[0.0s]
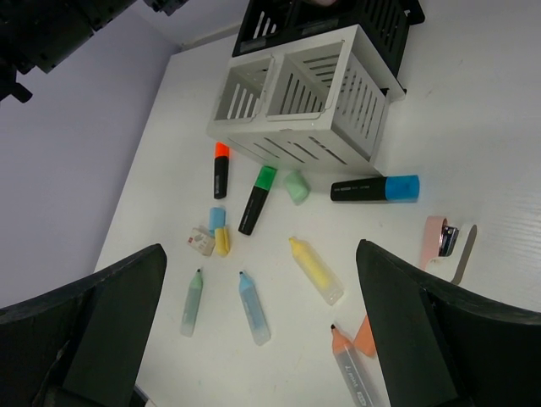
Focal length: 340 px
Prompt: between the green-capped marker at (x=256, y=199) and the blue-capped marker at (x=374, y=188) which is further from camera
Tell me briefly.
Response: The green-capped marker is deeper.

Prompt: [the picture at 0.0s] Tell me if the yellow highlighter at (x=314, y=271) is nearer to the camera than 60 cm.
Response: Yep.

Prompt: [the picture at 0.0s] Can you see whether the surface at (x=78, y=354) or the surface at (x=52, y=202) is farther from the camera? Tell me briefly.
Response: The surface at (x=52, y=202).

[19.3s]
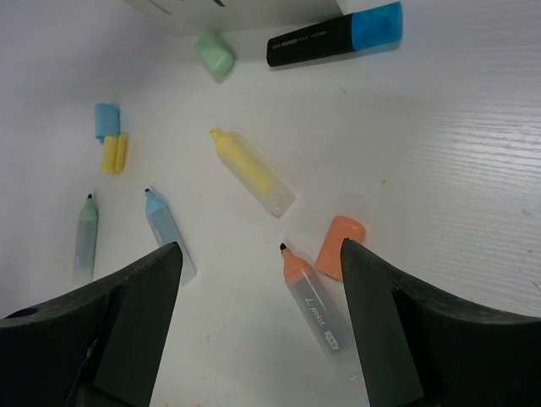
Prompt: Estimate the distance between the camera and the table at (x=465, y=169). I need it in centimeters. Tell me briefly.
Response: Its depth is about 20.6 cm.

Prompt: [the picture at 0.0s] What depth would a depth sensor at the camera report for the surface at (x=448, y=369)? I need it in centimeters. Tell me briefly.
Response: It's about 7.3 cm away.

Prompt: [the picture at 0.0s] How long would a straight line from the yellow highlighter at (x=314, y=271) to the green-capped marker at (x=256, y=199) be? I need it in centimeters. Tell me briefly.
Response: I'd say 14.8 cm.

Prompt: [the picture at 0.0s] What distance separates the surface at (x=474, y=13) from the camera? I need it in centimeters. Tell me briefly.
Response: 37.7 cm or so.

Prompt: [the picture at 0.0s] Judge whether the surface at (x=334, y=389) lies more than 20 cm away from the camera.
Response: Yep.

